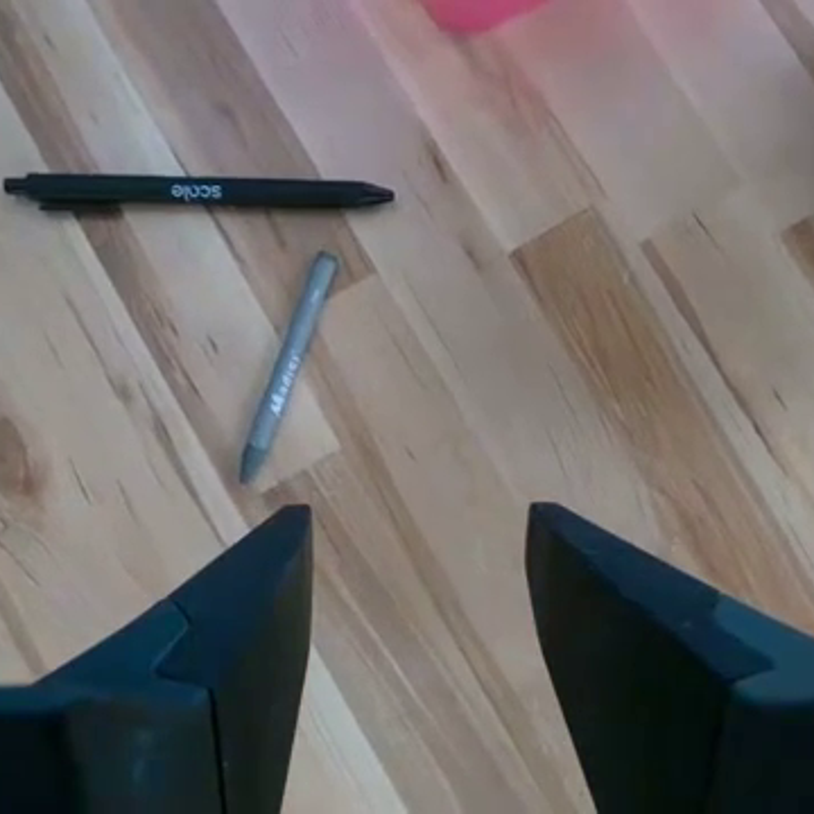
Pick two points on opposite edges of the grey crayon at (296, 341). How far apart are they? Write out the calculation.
Actual size ≈ 8.9 cm
Endpoints: (244, 483), (329, 254)
Apparent size = sqrt((329 - 244)^2 + (483 - 254)^2) = 244 px
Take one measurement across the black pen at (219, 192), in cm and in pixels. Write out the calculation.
Actual size ≈ 14.4 cm
Endpoints: (5, 192), (390, 192)
Apparent size = 390 - 5 = 385 px
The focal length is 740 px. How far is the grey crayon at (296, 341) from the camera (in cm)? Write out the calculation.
Depth = focal length * actual size / apparent size = 740 * 8.9 / 244 = 27.0 cm
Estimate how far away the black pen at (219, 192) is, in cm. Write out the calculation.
Depth = focal length * actual size / apparent size = 740 * 14.4 / 385 = 27.7 cm
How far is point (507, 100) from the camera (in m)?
0.278
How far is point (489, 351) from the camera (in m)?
0.270
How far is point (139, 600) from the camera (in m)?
0.264
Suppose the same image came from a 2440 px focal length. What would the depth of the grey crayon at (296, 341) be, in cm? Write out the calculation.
Depth = focal length * actual size / apparent size = 2440 * 8.9 / 244 = 89.0 cm
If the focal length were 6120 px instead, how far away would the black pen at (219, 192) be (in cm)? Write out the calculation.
Depth = focal length * actual size / apparent size = 6120 * 14.4 / 385 = 228.9 cm
